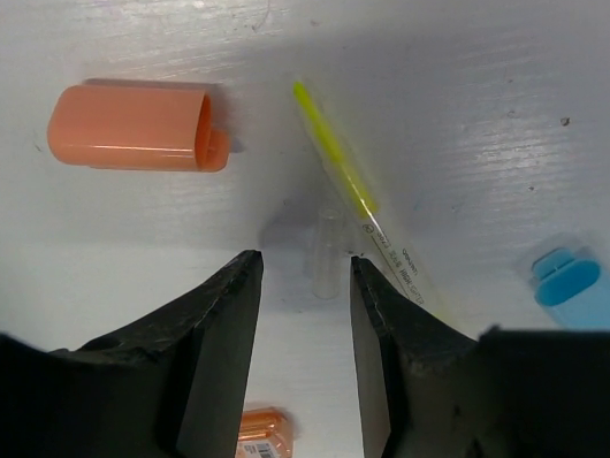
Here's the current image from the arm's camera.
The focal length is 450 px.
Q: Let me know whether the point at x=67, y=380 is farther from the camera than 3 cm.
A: yes
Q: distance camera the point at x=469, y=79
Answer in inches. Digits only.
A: 4.8
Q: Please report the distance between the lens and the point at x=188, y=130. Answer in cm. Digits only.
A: 11.7
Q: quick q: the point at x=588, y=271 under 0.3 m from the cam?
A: yes
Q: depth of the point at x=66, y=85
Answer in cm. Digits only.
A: 12.9
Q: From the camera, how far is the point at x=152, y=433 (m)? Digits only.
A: 0.063
